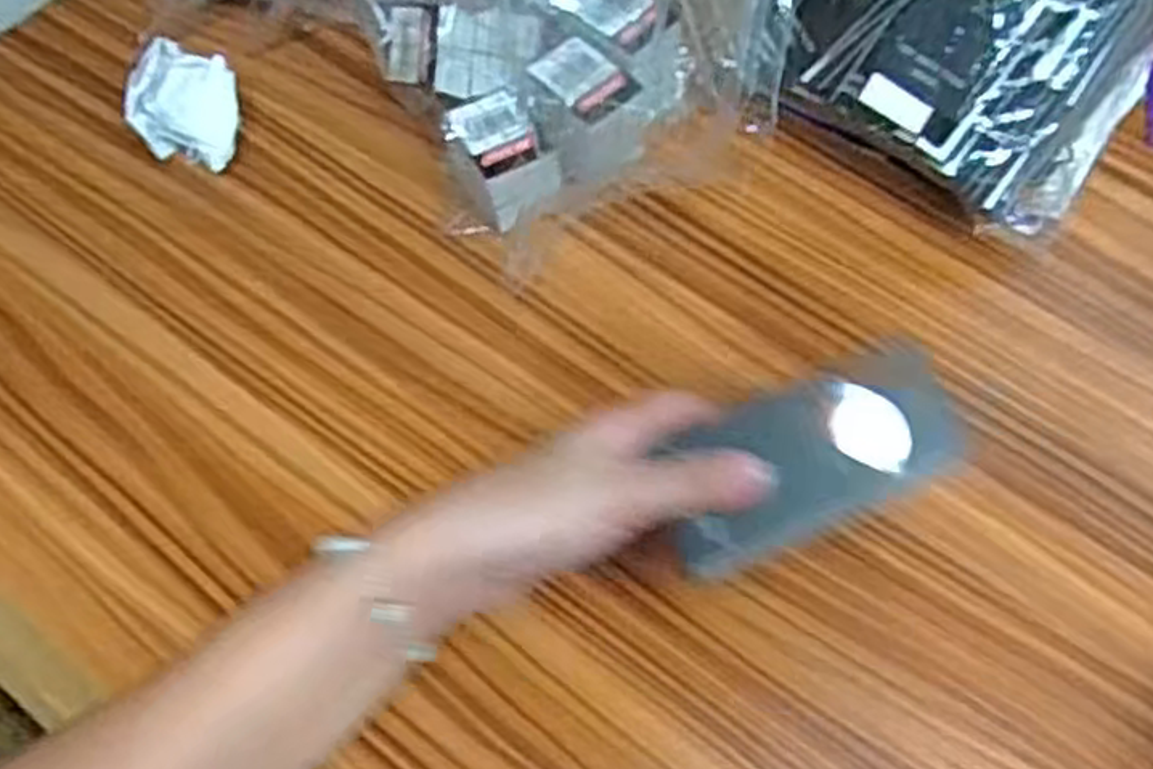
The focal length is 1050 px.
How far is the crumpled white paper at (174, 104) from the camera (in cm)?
53.3
